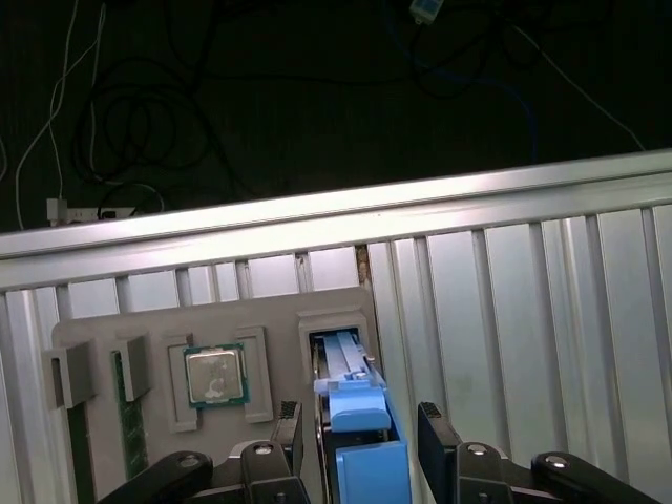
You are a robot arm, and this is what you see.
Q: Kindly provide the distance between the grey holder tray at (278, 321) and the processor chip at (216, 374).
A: 4.9 centimeters.
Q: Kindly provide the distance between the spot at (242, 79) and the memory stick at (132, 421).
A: 104.3 centimeters.
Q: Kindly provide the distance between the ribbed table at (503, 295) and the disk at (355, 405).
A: 19.4 centimeters.
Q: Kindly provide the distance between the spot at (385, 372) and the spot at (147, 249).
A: 17.8 centimeters.
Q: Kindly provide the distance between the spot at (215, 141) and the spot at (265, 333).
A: 96.1 centimeters.
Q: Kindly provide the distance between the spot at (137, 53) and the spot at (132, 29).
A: 6.3 centimeters.
